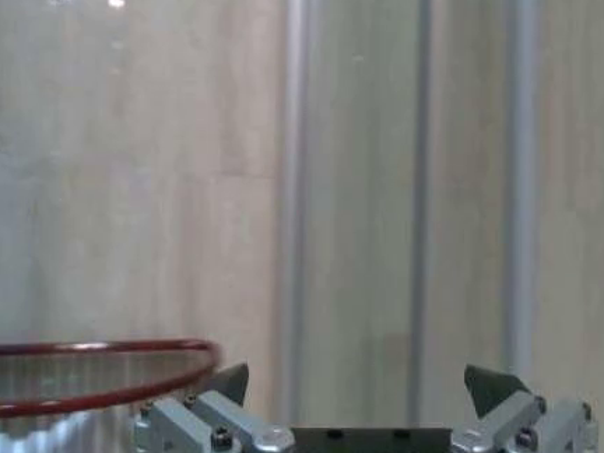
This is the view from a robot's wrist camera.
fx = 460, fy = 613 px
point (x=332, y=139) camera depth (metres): 0.806
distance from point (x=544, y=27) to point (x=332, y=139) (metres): 0.559
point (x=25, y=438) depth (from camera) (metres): 0.467
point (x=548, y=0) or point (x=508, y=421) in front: point (x=508, y=421)
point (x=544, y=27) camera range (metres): 0.972
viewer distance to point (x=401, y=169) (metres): 0.826
